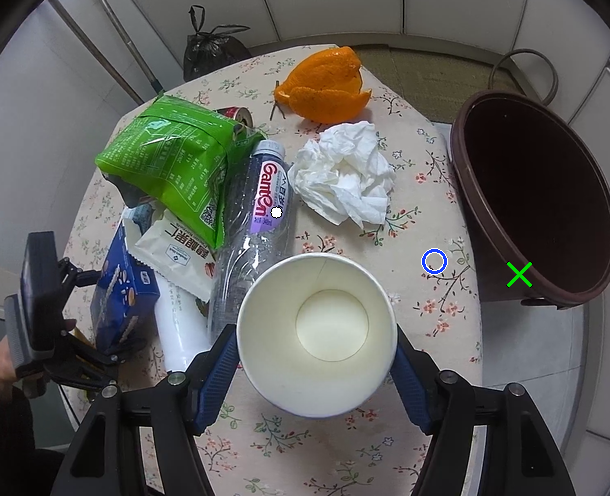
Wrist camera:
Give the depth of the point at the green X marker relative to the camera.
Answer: Somewhere near 0.149 m.
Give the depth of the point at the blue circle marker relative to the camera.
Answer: It's roughly 0.188 m from the lens.
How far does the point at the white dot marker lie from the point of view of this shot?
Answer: That's 0.186 m.
